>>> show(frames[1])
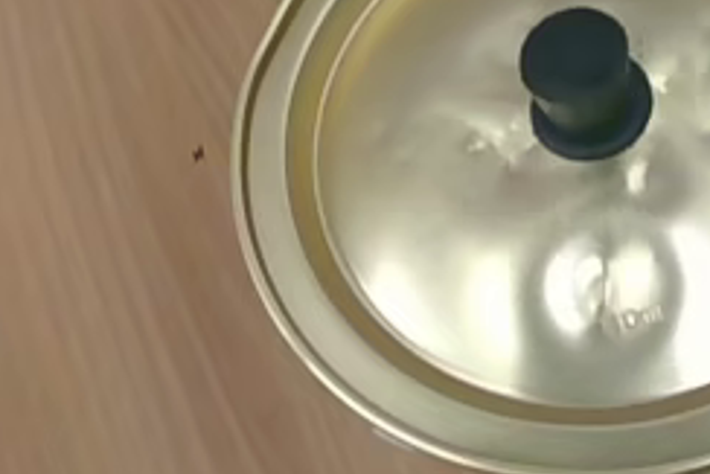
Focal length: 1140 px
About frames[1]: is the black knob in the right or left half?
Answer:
Right.
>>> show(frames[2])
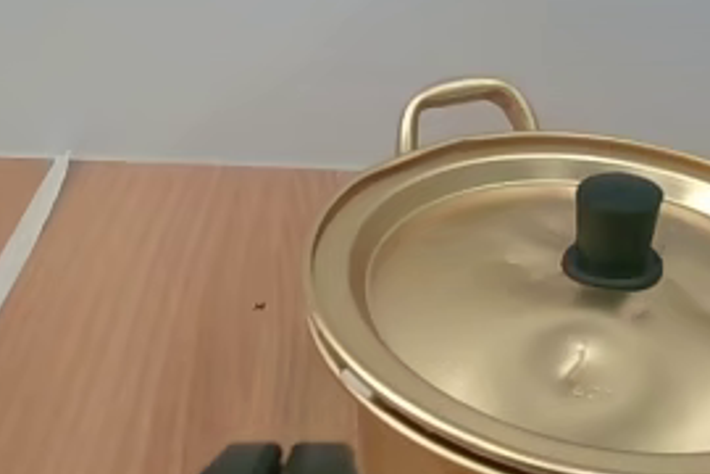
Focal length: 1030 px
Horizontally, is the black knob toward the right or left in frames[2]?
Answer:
Right.
